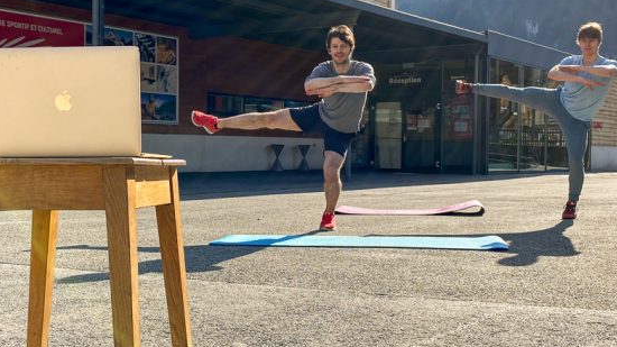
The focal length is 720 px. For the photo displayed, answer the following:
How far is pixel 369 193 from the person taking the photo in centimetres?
1324

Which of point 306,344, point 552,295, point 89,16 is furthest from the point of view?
point 89,16

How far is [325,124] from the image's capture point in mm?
6970

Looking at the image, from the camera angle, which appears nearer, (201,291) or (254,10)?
(201,291)

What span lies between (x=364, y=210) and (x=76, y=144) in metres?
6.72

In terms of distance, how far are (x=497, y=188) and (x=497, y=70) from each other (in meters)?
8.31

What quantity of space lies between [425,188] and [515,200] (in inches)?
163

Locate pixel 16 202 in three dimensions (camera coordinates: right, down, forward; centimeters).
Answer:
(-86, 9, 212)

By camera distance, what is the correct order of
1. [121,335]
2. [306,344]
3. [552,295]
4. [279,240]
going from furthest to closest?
1. [279,240]
2. [552,295]
3. [306,344]
4. [121,335]

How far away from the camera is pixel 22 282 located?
431 cm

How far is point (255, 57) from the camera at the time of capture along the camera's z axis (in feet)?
73.8

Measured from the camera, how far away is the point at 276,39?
22.2 metres

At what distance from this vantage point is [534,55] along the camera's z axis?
24394mm

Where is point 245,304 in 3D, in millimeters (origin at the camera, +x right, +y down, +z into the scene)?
(-329, 680, 3725)

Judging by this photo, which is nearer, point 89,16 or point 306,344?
point 306,344

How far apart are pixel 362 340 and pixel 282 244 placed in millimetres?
2899

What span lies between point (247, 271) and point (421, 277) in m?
1.12

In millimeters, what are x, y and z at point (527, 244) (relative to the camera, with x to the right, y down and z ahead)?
(1829, 590, 6012)

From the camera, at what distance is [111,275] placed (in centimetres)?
212

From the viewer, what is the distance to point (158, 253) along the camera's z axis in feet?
17.6

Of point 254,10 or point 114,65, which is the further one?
point 254,10

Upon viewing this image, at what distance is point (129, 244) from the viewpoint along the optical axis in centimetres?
208

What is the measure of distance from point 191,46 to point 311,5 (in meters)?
4.69
